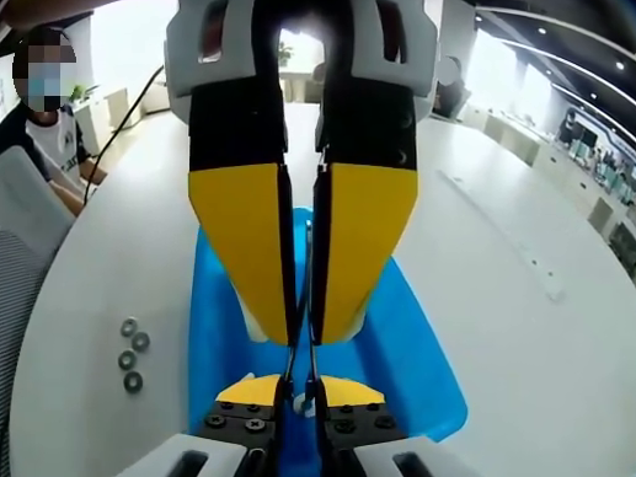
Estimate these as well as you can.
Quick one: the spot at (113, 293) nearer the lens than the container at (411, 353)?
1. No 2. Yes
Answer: 1
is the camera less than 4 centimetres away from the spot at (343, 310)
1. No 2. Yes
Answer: 1
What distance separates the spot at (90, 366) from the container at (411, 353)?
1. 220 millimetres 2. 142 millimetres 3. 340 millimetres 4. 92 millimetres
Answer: 1
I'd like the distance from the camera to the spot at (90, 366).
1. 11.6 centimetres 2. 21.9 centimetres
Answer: 1
